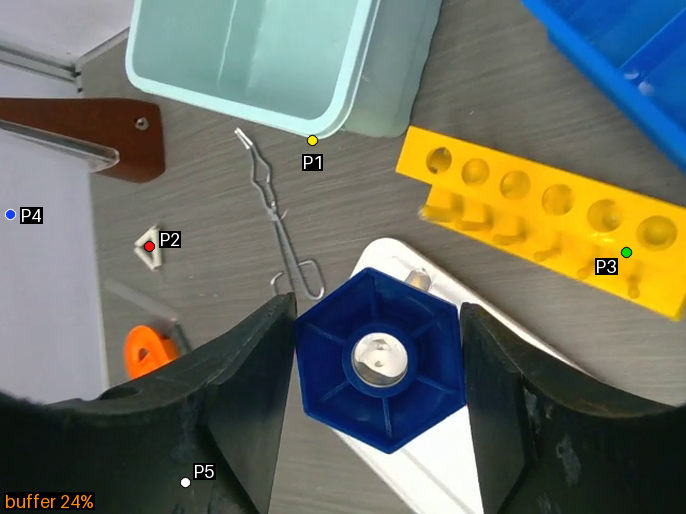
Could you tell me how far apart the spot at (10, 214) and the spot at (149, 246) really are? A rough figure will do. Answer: 25 centimetres
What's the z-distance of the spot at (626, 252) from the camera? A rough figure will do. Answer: 28 centimetres
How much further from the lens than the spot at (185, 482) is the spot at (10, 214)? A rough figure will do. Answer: 72 centimetres
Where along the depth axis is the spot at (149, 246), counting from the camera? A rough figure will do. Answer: 73 centimetres
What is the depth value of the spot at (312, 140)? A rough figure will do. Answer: 54 centimetres
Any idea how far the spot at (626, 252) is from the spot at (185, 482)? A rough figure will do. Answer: 29 centimetres
